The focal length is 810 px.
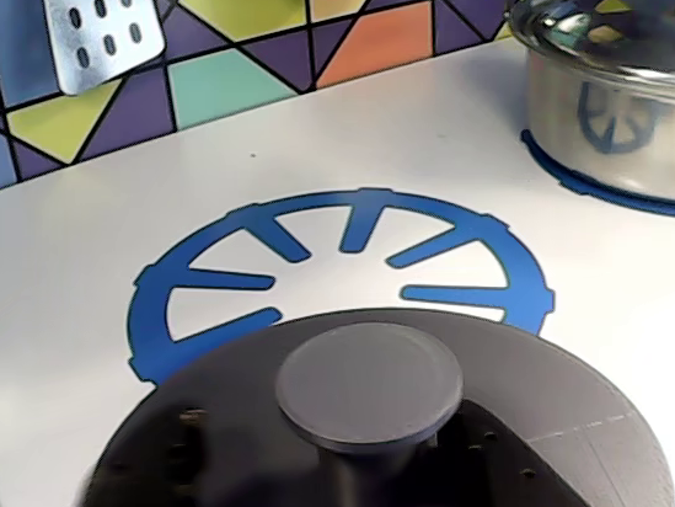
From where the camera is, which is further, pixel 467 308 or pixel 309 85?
pixel 309 85

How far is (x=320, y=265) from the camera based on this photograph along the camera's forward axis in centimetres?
20.0

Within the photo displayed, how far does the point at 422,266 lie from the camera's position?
0.20 meters

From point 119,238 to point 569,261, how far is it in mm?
119

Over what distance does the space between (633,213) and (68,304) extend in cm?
14.8

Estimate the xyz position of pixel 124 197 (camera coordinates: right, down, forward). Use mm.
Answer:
(-63, -17, 240)

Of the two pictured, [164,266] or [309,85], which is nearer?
[164,266]

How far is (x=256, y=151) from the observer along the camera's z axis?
0.852 feet

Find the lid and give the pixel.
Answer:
[374, 463]

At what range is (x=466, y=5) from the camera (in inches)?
12.54

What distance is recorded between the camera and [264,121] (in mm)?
280

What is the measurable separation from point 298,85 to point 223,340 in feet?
0.47

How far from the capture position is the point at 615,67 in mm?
198

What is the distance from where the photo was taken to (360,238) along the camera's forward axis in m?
0.21

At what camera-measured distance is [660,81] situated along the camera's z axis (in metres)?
0.19

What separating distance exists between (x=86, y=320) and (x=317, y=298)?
0.179 ft

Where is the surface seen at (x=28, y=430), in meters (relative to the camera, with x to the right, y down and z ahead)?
(-0.061, 0.035, 0.156)

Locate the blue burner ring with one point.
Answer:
[337, 268]

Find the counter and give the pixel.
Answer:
(54, 329)
